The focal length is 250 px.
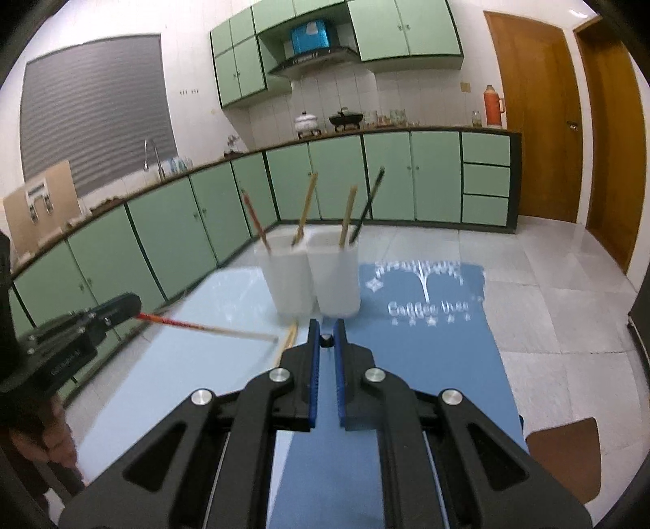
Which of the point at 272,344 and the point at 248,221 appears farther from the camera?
the point at 248,221

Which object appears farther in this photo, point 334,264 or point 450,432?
point 334,264

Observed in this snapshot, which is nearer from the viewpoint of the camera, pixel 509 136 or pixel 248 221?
pixel 509 136

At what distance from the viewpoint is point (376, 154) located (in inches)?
66.84

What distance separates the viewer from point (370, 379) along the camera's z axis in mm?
77

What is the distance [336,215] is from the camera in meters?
2.135

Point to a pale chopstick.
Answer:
(286, 344)

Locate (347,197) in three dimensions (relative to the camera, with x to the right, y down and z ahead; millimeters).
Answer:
(169, -563, 2006)

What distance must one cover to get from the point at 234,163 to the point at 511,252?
215.4cm

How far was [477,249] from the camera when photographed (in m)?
1.437

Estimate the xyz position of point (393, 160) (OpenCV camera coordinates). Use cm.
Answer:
(49.1, -77.7, 167.4)

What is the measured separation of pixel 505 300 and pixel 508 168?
0.987 metres

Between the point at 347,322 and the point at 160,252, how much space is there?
143.8 cm

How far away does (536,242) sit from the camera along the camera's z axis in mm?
1357

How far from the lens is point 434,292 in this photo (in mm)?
393

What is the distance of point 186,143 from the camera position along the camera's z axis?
1.836 m

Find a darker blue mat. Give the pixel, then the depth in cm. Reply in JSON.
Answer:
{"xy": [427, 346], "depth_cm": 30.1}

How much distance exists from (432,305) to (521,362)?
72.8cm

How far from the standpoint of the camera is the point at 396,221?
1928 millimetres
